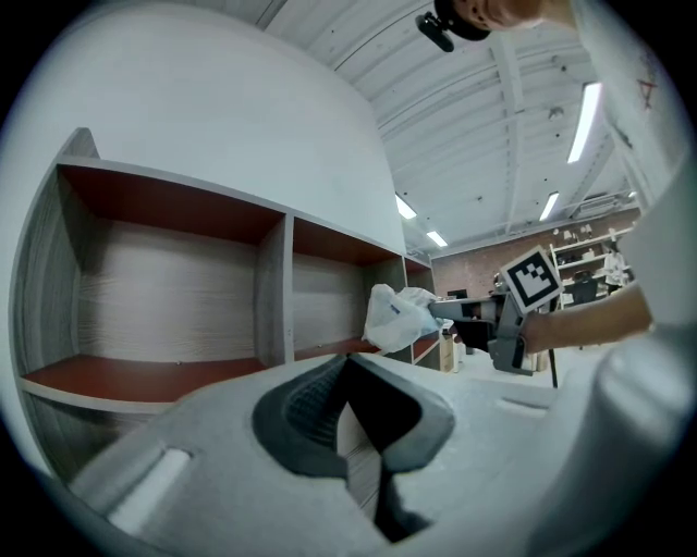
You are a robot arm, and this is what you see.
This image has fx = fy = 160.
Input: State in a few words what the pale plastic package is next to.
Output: The tip of the other gripper
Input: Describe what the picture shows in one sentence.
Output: A fisheye view past a gripper's dark fingers shows a mostly empty wooden shelf unit with reddish-brown shelf surfaces, while a person at the right holds another gripper device by a pale plastic package in a bright room.
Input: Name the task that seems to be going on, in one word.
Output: Shelving
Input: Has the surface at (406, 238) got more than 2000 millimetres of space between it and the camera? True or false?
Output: True.
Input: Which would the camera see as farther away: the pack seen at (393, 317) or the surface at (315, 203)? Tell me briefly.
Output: The surface at (315, 203) sits farther back.
